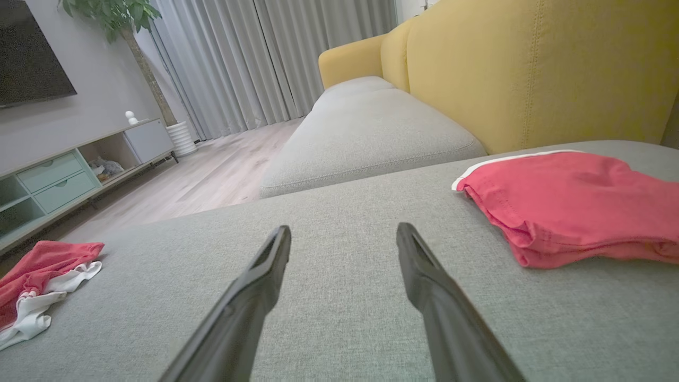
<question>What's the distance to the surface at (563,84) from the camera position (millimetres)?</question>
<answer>438 mm</answer>
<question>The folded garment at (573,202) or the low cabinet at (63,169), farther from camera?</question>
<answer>the low cabinet</answer>
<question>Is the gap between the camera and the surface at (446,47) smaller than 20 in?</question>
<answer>no</answer>
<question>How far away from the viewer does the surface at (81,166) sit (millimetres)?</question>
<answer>1844 mm</answer>
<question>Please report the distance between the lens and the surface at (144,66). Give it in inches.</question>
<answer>106.9 in</answer>
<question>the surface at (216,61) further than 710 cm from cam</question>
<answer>no</answer>
